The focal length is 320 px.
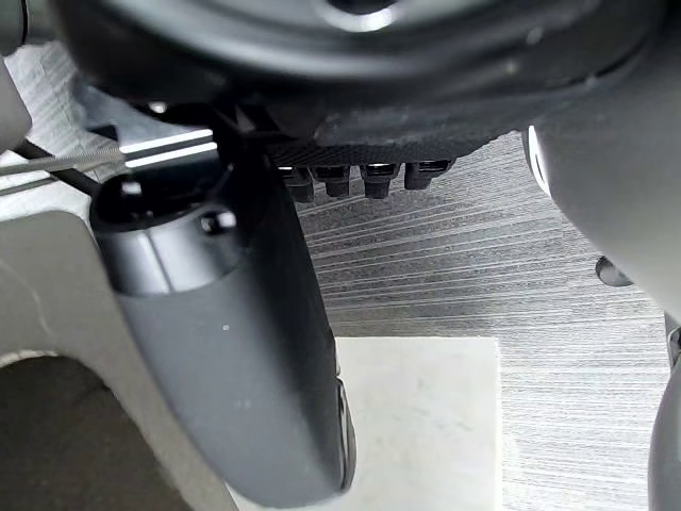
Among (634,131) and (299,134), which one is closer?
(299,134)

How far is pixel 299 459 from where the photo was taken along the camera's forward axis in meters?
0.083

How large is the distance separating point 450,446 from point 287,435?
505 mm

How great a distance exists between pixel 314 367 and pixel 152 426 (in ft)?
0.384

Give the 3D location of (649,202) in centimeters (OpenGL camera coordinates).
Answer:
(11.7, 2.2, -12.3)

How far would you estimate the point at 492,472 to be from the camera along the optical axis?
44.1 centimetres

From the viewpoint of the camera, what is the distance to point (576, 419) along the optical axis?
2.419 feet

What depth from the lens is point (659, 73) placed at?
2.95 inches

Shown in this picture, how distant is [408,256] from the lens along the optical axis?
0.739 meters

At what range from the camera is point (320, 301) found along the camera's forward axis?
0.096 metres

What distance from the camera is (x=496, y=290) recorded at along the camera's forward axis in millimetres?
689

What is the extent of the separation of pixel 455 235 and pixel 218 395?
2.215 ft

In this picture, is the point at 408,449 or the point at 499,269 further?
the point at 499,269

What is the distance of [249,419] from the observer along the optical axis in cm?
7.4

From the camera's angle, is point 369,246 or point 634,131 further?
point 369,246

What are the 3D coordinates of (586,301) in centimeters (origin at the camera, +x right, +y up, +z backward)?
(47.3, -8.5, -63.4)

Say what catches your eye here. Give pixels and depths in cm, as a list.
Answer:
- grey floor (446, 245): 70.0 cm

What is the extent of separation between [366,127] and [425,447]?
55.3cm
